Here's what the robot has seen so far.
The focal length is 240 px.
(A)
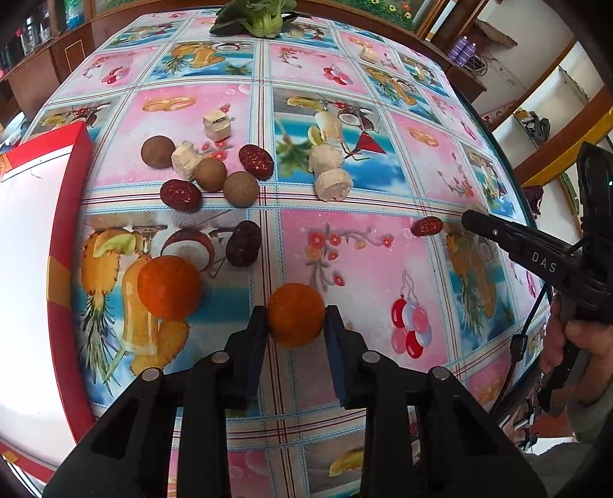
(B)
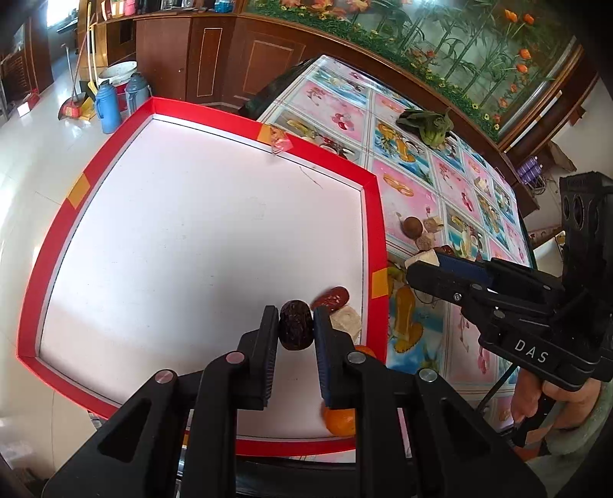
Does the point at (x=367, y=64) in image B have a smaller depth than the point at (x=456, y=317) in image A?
no
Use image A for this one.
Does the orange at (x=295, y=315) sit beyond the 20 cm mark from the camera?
no
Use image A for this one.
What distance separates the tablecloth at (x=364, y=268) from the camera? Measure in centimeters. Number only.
15.4
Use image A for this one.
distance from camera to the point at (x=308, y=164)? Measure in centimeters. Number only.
17.3
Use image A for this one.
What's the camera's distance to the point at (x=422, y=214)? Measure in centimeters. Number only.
18.8
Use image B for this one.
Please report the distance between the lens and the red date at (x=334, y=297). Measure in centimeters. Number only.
17.5
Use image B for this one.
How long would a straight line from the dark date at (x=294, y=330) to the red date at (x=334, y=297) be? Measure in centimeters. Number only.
7.1
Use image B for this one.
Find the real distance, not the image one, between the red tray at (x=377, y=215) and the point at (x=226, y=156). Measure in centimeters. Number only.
15.8
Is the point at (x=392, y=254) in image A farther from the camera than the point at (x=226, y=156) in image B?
no
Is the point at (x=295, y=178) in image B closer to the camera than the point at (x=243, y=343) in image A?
no
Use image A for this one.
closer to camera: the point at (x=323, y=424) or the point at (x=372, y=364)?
point at (x=372, y=364)
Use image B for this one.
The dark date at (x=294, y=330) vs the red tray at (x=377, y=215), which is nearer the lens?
dark date
